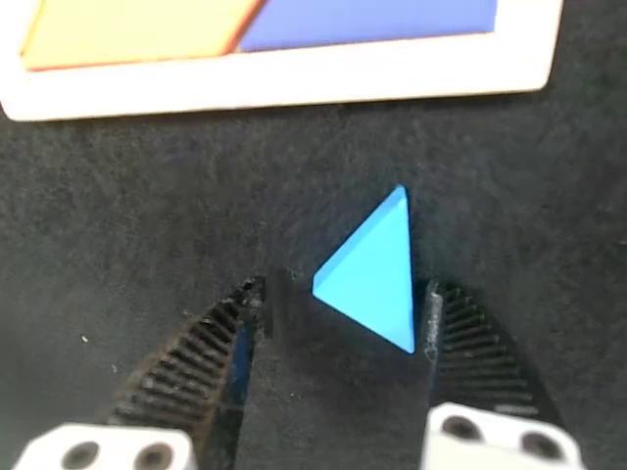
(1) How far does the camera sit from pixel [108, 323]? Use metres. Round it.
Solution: The camera is 0.15 metres from pixel [108, 323].
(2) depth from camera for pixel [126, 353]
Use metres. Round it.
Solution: Its depth is about 0.16 metres.
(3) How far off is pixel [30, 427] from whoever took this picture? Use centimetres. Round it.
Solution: 19 centimetres.
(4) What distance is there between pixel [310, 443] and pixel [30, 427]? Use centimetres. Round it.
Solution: I get 12 centimetres.
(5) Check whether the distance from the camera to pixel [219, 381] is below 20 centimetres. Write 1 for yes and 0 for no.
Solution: 1
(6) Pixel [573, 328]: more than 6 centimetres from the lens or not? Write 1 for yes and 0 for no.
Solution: 1
